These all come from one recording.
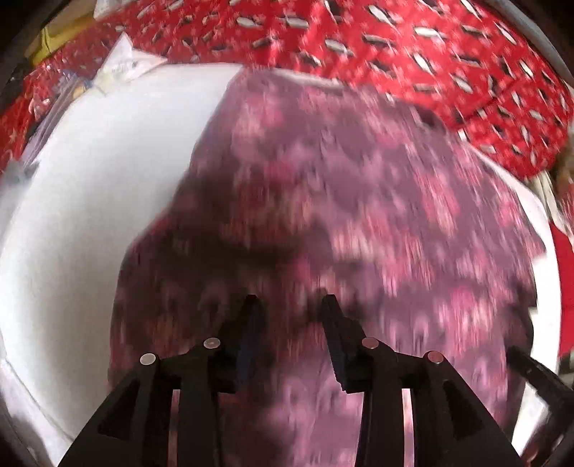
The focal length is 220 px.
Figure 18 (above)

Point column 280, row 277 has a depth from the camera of 14.1 centimetres.
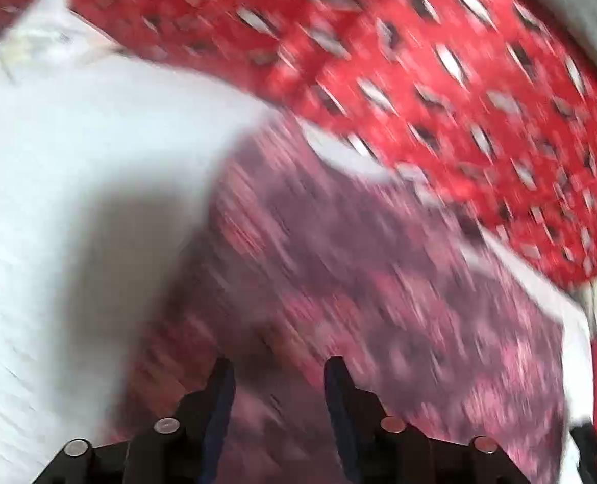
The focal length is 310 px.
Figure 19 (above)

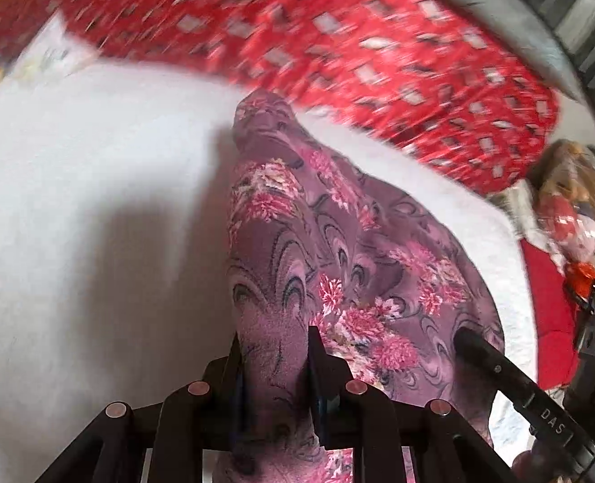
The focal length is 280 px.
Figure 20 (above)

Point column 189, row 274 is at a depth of 20.2 centimetres.
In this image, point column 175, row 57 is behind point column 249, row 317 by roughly 26.9 centimetres.
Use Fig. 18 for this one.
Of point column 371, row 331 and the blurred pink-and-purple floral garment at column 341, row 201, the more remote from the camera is the blurred pink-and-purple floral garment at column 341, row 201.
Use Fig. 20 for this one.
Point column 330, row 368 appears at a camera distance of 8.5 centimetres.
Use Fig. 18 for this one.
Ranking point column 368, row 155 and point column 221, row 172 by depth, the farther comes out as point column 368, row 155.
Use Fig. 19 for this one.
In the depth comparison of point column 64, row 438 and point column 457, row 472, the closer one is point column 457, row 472.
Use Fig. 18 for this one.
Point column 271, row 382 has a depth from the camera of 11.4 centimetres.
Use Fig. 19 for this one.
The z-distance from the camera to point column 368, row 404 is 8.5 centimetres.
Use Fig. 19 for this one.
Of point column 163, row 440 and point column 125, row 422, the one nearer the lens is point column 163, row 440.
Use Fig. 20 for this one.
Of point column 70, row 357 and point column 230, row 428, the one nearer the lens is point column 230, row 428.
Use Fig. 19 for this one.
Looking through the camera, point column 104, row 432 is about 10.6 centimetres away.
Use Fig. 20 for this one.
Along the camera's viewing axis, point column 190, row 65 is 38.3 centimetres out.
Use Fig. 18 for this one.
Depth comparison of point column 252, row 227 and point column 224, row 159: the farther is point column 224, row 159.
